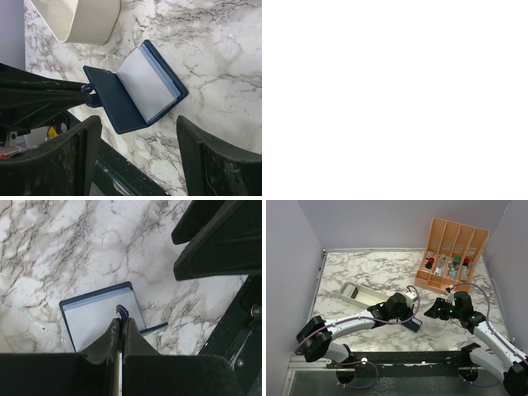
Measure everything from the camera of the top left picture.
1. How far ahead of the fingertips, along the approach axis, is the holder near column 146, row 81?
Looks like 110 mm.
